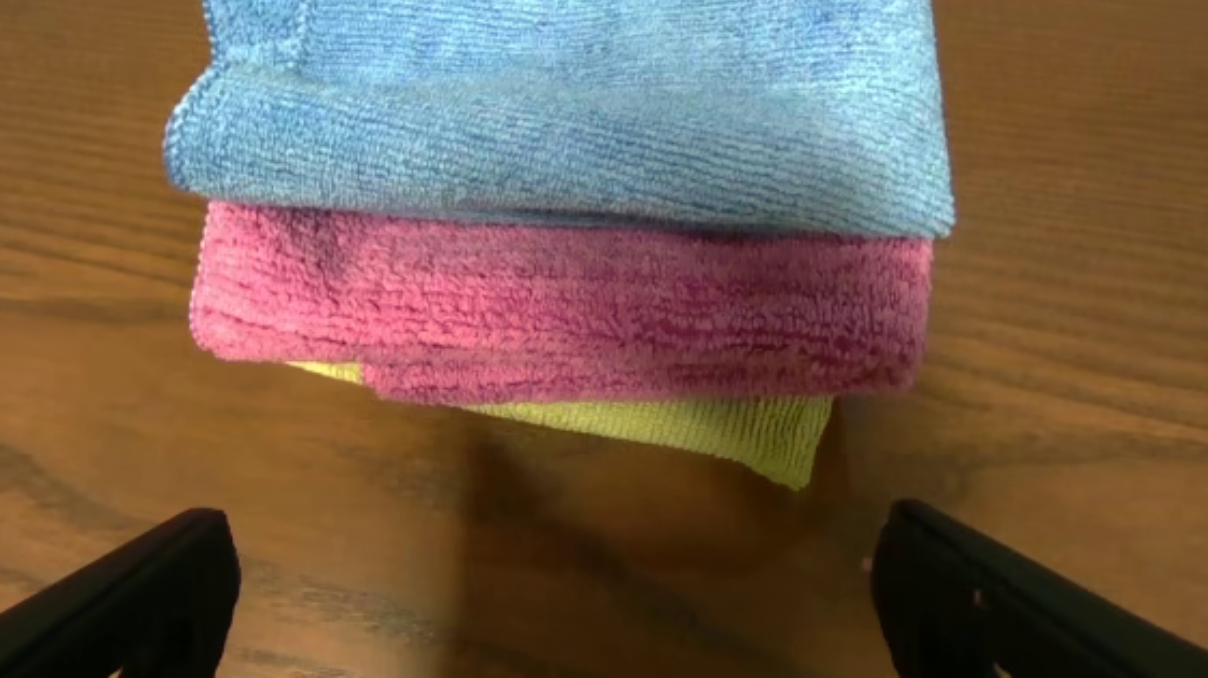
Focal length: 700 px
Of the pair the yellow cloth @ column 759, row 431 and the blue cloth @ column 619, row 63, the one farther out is the yellow cloth.
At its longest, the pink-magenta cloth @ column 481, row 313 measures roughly 15.2 cm.
